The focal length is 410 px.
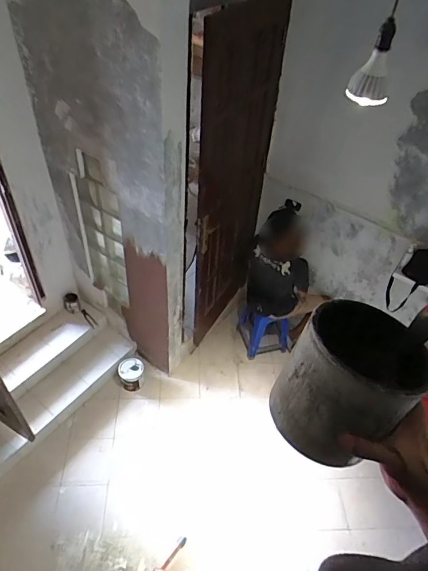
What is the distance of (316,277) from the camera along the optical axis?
2834 mm

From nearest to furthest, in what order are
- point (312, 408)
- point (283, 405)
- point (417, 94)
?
point (312, 408) < point (283, 405) < point (417, 94)

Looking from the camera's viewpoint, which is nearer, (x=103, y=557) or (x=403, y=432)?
(x=403, y=432)

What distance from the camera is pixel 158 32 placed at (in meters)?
1.510

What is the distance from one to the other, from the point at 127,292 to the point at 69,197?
2.437ft

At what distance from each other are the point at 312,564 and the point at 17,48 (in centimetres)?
320.1

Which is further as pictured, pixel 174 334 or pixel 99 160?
pixel 174 334

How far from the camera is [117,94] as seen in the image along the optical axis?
1.801 metres

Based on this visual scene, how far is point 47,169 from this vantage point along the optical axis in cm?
251.3

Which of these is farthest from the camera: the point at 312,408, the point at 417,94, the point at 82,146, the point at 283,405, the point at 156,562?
the point at 156,562

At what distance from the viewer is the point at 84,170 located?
2.343 metres

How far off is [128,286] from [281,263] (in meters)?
1.062

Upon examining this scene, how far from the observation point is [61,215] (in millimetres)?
2707

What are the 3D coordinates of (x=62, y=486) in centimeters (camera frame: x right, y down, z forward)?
(-93.4, 123.9, 254.0)

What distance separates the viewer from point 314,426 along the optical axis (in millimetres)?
411

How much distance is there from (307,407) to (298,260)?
7.905 ft

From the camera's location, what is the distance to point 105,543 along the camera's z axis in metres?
2.438

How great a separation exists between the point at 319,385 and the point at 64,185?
247.7 centimetres

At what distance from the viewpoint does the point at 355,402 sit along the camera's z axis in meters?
0.382

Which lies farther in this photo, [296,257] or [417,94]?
[296,257]

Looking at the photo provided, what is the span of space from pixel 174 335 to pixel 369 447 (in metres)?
2.440

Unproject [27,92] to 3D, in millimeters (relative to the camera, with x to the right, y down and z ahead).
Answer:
(-976, -1012, 2155)

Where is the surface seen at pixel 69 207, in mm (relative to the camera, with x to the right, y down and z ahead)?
(-948, -509, 2690)
